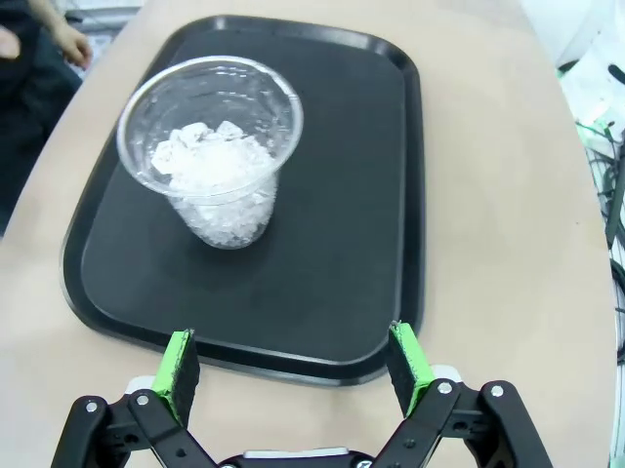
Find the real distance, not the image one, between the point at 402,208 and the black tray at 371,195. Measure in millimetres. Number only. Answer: 26
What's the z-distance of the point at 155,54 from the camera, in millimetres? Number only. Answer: 298
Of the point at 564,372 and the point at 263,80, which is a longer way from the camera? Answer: point at 564,372
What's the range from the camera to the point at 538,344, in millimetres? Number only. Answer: 238
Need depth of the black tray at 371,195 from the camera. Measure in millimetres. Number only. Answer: 266
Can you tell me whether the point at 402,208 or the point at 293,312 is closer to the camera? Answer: point at 293,312
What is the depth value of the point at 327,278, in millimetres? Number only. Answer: 237
